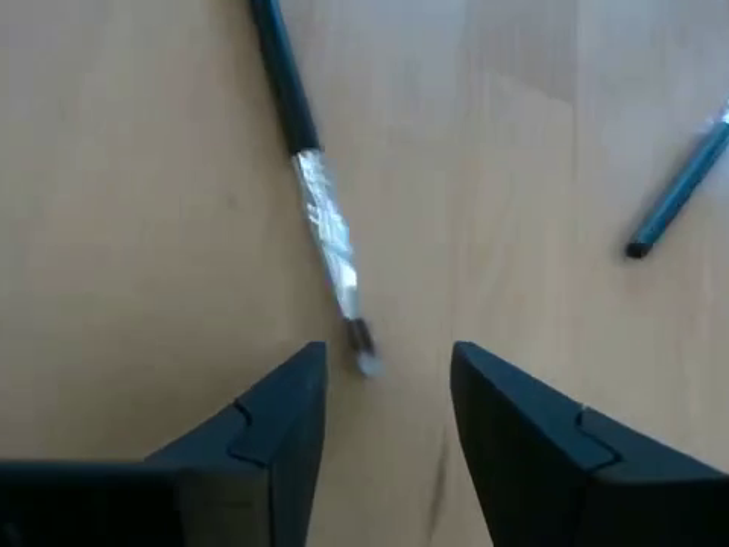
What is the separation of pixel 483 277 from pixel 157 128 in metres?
0.09

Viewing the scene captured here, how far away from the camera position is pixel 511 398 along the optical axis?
75 millimetres

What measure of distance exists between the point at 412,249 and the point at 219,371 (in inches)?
2.21

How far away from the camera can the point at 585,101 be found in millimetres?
174

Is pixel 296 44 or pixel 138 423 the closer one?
pixel 138 423

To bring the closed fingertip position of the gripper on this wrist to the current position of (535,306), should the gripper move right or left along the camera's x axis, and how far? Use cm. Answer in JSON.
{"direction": "right", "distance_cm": 4.5}

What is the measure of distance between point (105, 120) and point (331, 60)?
5.9cm

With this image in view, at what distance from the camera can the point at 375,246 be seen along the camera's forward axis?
0.12 m

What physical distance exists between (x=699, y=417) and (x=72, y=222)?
18.8 centimetres

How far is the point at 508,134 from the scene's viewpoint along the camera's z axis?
5.99 inches

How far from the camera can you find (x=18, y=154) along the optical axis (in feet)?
0.29

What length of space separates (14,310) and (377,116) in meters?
0.09

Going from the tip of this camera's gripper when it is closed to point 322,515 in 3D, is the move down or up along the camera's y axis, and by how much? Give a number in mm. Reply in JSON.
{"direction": "down", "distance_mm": 30}

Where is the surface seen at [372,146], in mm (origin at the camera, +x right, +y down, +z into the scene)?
(2, -32, 127)

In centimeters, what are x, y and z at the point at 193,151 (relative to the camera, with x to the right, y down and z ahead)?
(-3.7, -2.6, 10.4)

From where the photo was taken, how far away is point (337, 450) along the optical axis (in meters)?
0.10

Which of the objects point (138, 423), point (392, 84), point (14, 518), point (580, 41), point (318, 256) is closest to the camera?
point (14, 518)

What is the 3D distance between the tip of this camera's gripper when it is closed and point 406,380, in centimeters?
1.1

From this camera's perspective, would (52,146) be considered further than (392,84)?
No

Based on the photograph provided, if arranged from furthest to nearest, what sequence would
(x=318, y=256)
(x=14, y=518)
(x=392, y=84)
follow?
1. (x=392, y=84)
2. (x=318, y=256)
3. (x=14, y=518)

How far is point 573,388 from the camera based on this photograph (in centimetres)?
14.2

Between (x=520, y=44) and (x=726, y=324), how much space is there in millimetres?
123

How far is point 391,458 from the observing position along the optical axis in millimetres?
110

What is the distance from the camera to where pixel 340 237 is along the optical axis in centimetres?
11.6

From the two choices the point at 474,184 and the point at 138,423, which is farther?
the point at 474,184

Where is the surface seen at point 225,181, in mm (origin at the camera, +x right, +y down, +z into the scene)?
(-31, -20, 106)

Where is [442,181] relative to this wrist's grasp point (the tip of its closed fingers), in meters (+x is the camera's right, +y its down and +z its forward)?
(0.019, -0.045, 0.025)
